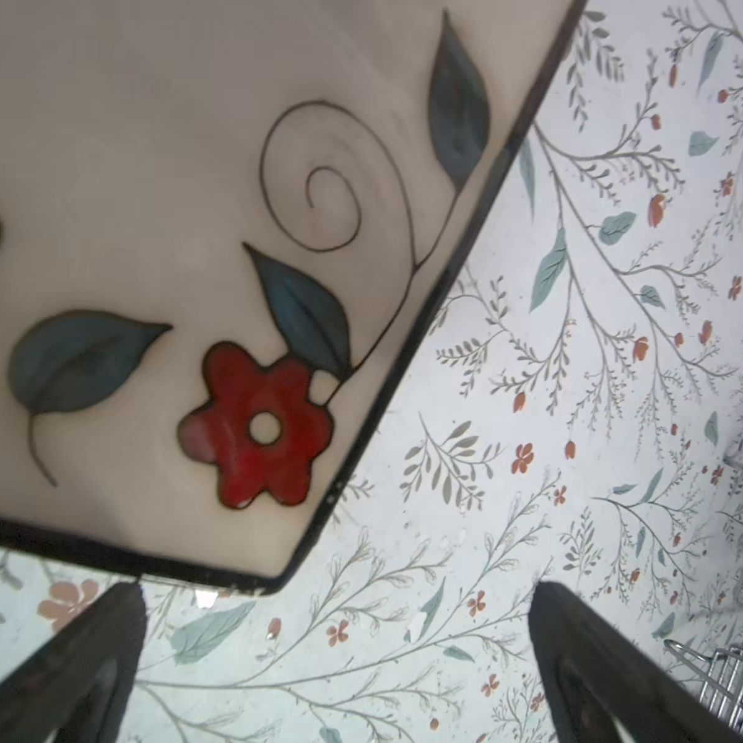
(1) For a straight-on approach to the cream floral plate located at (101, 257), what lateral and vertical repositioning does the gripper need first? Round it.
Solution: The offset is 0.05 m left and 0.07 m up.
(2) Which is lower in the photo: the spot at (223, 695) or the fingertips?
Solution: The spot at (223, 695) is lower in the photo.
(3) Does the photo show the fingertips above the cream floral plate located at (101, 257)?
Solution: No.
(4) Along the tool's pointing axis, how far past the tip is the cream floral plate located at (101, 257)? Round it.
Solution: Roughly 0.03 m ahead of the tips.
